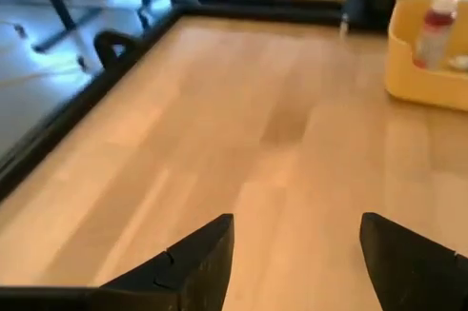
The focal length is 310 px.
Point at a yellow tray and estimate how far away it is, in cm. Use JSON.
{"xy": [459, 90], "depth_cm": 34.6}
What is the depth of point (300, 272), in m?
0.26
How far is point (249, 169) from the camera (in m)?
0.33
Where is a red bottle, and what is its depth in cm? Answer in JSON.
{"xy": [440, 15], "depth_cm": 36.6}
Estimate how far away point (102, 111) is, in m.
0.41
